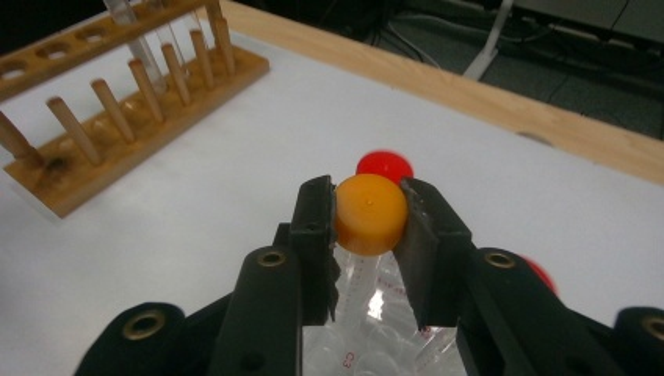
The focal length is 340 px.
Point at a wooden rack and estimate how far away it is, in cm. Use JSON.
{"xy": [64, 169], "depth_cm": 26.2}
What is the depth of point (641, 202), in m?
0.274
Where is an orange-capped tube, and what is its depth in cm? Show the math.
Pixel: (371, 207)
Edges: (371, 174), (371, 254)
Size in pixels = 254 − 174 = 80 px
Physical size ≈ 2.2 cm
Distance = focal length × physical size / size in pixels = 340 × 2.2 / 80 = 9.4 cm
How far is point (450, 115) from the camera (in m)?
0.338
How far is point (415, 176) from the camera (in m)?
0.287
